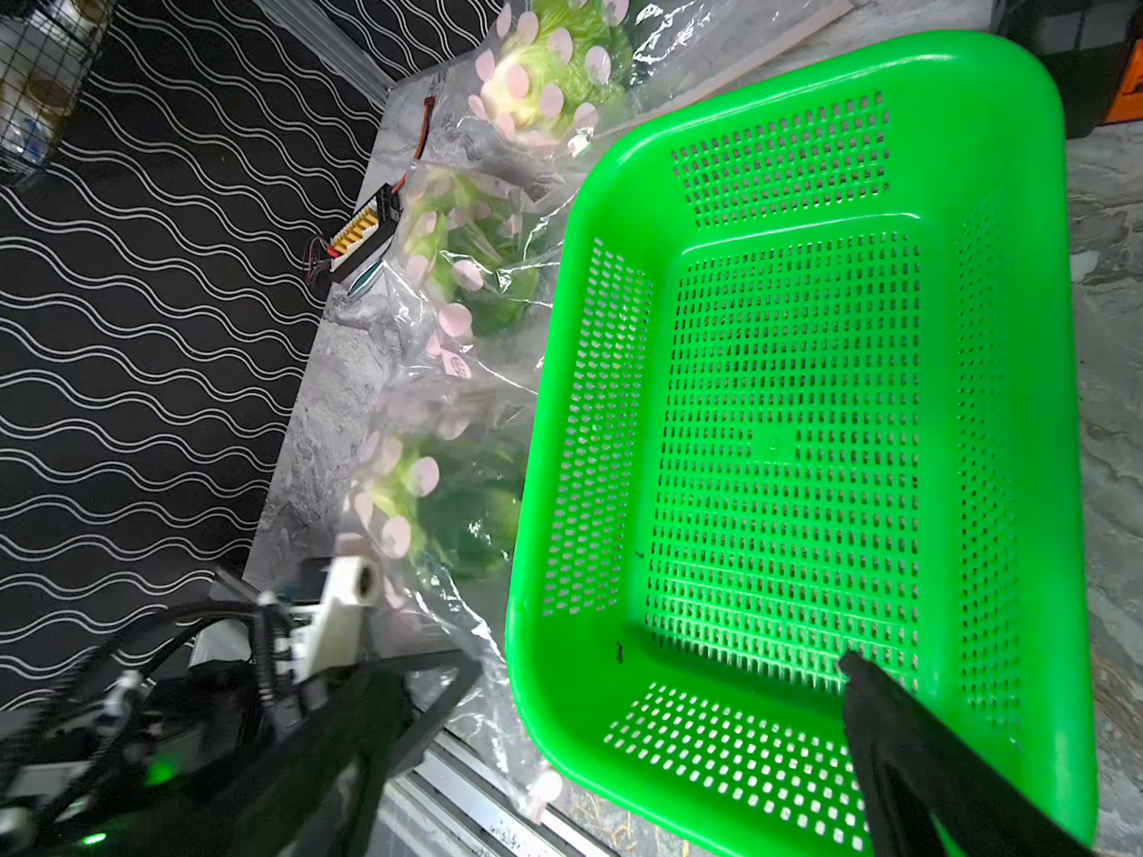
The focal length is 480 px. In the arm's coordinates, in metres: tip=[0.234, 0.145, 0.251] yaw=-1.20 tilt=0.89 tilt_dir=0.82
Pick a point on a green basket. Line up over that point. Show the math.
Green basket: pixel (804, 480)
Spot straight below the gripper: (810, 620)
Gap right in the image: about 0.005 m
Gap up in the image: about 0.081 m
Image right, in the arm's axes = (cos(yaw), sin(yaw)) = (cos(-1.20), sin(-1.20)) = (0.362, -0.932)
Image up, in the arm's axes = (-sin(yaw), cos(yaw)) = (0.932, 0.362)
Move = gap right * image right + gap up * image up = 0.005 * (0.362, -0.932) + 0.081 * (0.932, 0.362) = (0.077, 0.025) m
New position = tip + move = (0.234, 0.145) + (0.077, 0.025) = (0.311, 0.170) m
Length of the move = sqrt(0.077^2 + 0.025^2) = 0.081 m
Lined up before moving (within 0.02 m)? 0.081 >= 0.02, so no
